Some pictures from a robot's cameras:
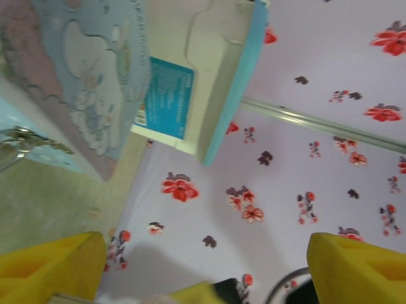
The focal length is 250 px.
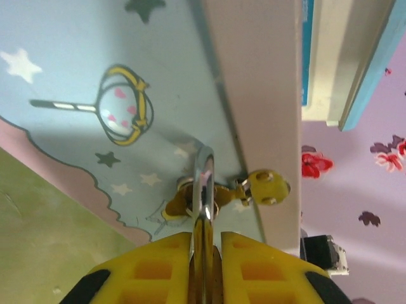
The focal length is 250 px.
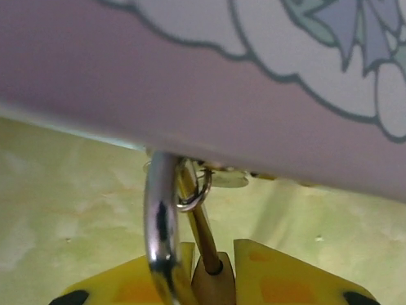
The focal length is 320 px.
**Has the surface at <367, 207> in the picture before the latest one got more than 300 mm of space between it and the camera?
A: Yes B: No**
A

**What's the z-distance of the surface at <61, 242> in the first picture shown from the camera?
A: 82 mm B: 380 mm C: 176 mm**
A

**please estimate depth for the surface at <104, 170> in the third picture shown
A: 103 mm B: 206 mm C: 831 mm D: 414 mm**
A

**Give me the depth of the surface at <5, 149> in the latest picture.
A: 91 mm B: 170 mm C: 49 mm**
A

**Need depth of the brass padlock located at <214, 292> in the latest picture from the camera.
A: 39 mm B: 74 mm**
B

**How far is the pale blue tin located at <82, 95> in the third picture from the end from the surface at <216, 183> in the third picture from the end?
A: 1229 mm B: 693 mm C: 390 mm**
B

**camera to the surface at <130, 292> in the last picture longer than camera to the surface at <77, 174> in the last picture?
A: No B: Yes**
A

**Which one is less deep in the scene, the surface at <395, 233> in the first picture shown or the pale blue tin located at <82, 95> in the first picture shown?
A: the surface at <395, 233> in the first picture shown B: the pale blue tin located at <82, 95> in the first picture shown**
B

